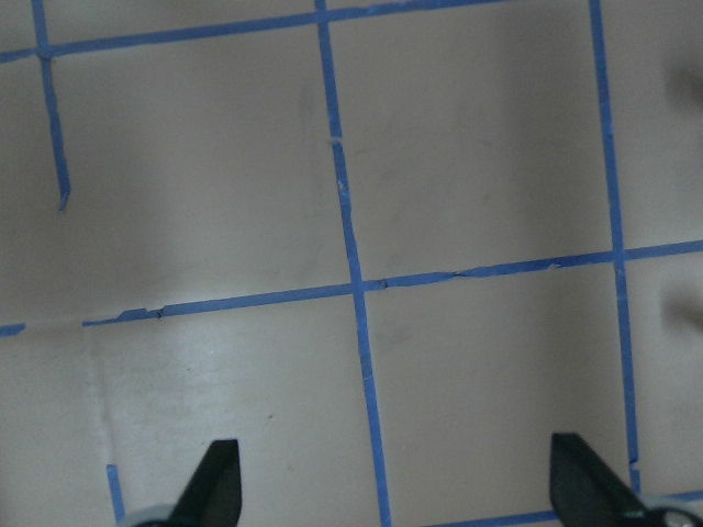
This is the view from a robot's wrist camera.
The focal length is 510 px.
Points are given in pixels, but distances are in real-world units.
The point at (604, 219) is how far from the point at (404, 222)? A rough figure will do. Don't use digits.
Seven inches.
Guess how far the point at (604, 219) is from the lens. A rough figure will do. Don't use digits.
Eighteen inches.
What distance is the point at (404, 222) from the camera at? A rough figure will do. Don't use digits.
Eighteen inches.
